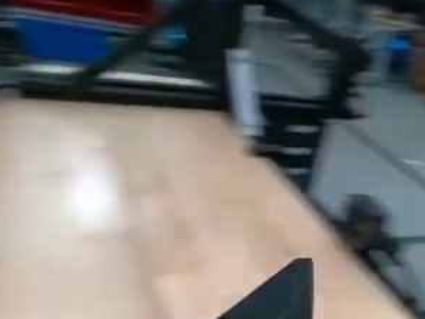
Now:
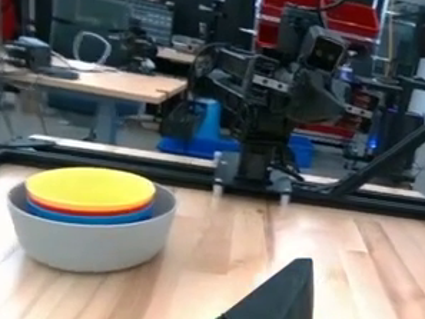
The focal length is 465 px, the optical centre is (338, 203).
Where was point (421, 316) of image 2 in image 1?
[154, 208]
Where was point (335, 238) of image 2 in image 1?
[65, 136]
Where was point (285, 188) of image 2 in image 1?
[3, 81]
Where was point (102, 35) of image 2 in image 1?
out of view
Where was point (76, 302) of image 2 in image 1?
out of view
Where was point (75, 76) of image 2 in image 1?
out of view
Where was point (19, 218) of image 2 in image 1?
out of view
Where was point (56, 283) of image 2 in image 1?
out of view
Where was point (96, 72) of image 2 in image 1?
out of view
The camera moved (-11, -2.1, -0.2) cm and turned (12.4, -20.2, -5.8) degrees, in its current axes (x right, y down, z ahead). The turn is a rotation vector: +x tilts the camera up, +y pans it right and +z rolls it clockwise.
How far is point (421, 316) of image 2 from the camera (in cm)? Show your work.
In image 1: (154, 208)
Lens distortion: small
Without the rotation = (154, 208) rotated by (-12.4, 20.2, 5.8) degrees = (320, 297)
Shift in x = 320 - 421 = -101 px
Pixels from centre = 320 - 338 = -18 px
Depth = (focal length * move right - pixels from centre * move ahead) / shift = (465 * (-11) - (-18) * (-0.2)) / (-101) = (-5115 - 3.6) / (-101) = -5118.6 / (-101) = 50.7 cm
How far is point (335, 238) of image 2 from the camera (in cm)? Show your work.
In image 1: (65, 136)
Lens distortion: small
Without the rotation = (65, 136) rotated by (-12.4, 20.2, 5.8) degrees = (258, 224)
Shift in x = 258 - 335 = -77 px
Pixels from centre = 258 - 338 = -80 px
Depth = (focal length * move right - pixels from centre * move ahead) / shift = (465 * (-11) - (-80) * (-0.2)) / (-77) = (-5115 - 16) / (-77) = -5131 / (-77) = 66.6 cm
